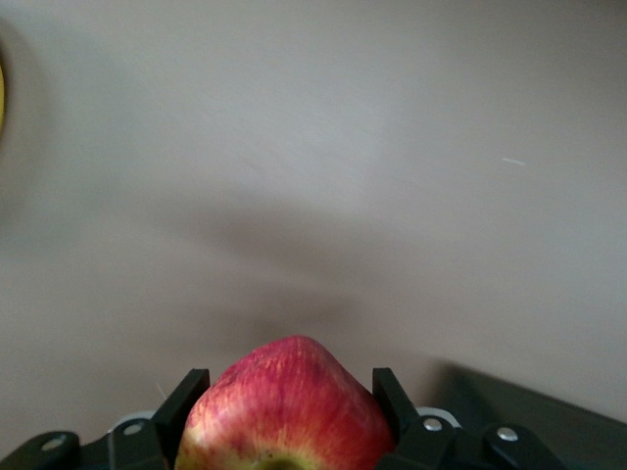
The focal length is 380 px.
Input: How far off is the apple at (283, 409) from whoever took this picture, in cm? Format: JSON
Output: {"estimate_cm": 10.6}
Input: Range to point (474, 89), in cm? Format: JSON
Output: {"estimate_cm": 28.5}
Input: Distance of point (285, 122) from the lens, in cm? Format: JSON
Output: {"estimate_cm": 28.4}
